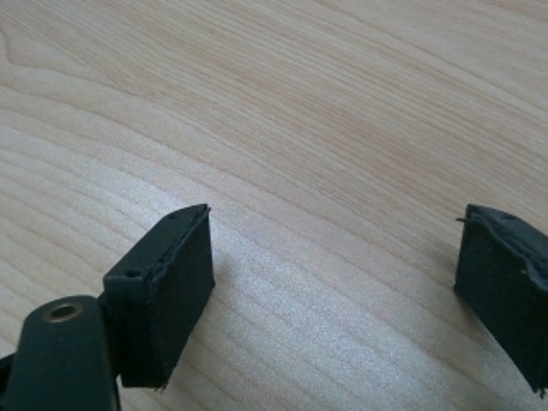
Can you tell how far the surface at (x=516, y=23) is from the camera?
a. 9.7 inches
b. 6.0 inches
b.
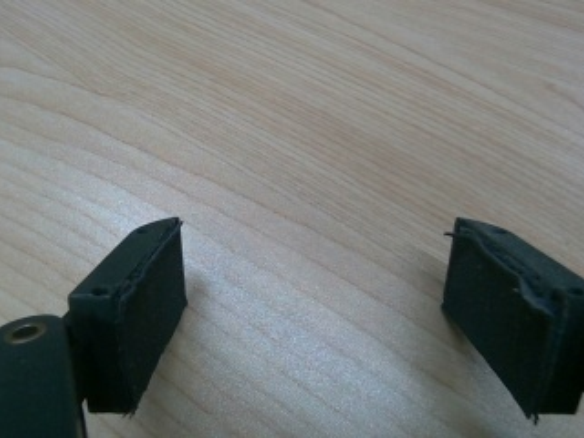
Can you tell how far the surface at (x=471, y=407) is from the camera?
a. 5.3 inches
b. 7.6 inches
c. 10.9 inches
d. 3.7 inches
d.
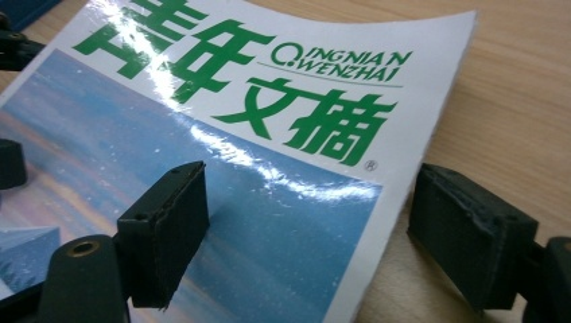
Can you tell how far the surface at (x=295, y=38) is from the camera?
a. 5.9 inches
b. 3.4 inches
a.
